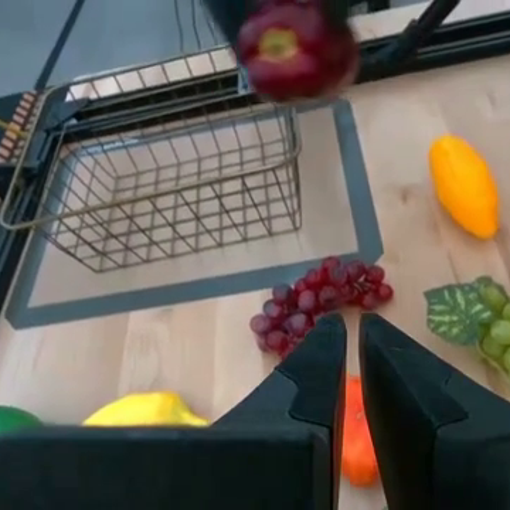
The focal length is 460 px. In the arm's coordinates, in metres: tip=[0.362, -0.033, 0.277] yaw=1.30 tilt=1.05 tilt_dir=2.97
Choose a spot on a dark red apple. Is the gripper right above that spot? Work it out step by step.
Dark red apple: pixel (296, 50)
Going straight down, the gripper lands: below the image
Gap right in the image ≈ -0.018 m
Gap up in the image ≈ 0.172 m
Image right, in the arm's axes = (cos(yaw), sin(yaw)) = (cos(1.30), sin(1.30)) = (0.267, 0.964)
Image up, in the arm's axes = (-sin(yaw), cos(yaw)) = (-0.964, 0.267)
Move = gap right × image right + gap up × image up = -0.018 × (0.267, 0.964) + 0.172 × (-0.964, 0.267) = (-0.171, 0.029) m
New position = tip + move = (0.362, -0.033) + (-0.171, 0.029) = (0.191, -0.004) m
Distance to move = √((-0.171)² + 0.029²) = 0.173 m
Lined up (within 0.02 m)? 0.173 ≥ 0.02, so no
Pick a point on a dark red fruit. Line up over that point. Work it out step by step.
Dark red fruit: pixel (376, 275)
Going straight down, the gripper lands: below the image
Gap right in the image ≈ 0.012 m
Gap up in the image ≈ 0.201 m
Image right, in the arm's axes = (cos(yaw), sin(yaw)) = (cos(1.30), sin(1.30)) = (0.267, 0.964)
Image up, in the arm's axes = (-sin(yaw), cos(yaw)) = (-0.964, 0.267)
Move = gap right × image right + gap up × image up = 0.012 × (0.267, 0.964) + 0.201 × (-0.964, 0.267) = (-0.191, 0.065) m
New position = tip + move = (0.362, -0.033) + (-0.191, 0.065) = (0.171, 0.032) m
Distance to move = √((-0.191)² + 0.065²) = 0.202 m
Lined up before moving (within 0.02 m)? 0.202 ≥ 0.02, so no
